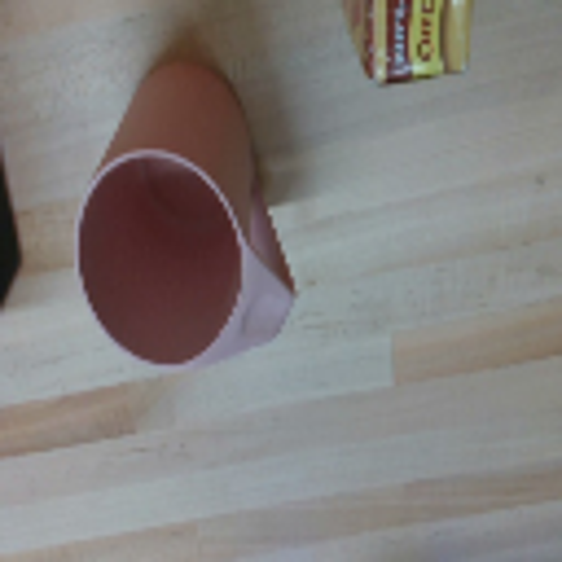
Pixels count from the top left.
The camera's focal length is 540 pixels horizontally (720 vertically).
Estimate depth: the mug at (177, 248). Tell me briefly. Somewhere near 34.2cm.
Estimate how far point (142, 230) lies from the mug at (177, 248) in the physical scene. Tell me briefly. 2.4cm or so.
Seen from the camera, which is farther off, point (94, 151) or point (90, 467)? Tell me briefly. It's point (90, 467).
